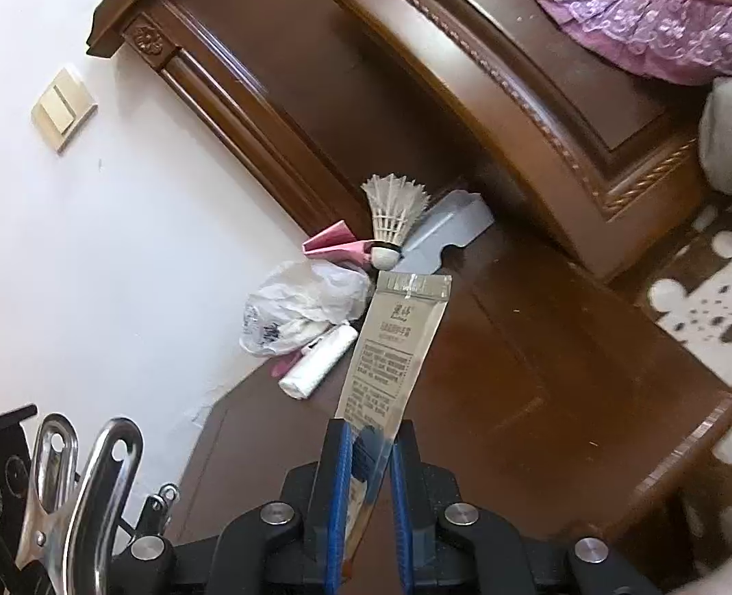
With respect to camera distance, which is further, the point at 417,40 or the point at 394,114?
the point at 394,114

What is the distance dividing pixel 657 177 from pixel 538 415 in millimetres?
207

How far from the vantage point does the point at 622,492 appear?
0.398 ft

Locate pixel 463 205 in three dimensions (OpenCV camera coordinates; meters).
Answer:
(0.090, -0.086, 0.382)

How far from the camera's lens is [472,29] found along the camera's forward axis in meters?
0.28

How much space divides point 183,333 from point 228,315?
2.83 inches

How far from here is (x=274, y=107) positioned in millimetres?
408

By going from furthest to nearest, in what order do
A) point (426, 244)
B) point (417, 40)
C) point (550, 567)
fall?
point (426, 244), point (417, 40), point (550, 567)

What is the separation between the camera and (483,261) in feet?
1.13

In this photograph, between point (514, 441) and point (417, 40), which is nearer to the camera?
point (514, 441)

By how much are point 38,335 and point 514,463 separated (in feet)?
2.26

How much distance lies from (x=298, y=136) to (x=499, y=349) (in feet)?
1.00

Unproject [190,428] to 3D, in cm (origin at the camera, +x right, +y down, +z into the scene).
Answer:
(-27.5, 20.1, 59.9)

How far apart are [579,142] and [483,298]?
0.14m

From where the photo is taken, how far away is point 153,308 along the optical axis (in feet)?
1.73

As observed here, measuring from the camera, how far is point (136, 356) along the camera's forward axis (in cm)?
55.1

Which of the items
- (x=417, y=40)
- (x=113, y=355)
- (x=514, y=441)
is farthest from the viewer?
(x=113, y=355)

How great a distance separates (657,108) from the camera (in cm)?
24.4

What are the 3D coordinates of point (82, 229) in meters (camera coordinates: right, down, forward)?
(-0.383, -0.098, 0.479)

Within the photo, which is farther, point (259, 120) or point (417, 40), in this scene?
point (259, 120)

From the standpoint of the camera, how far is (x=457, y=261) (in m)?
0.38

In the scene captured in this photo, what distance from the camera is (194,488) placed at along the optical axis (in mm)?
390

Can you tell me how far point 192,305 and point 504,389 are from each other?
1.453 ft
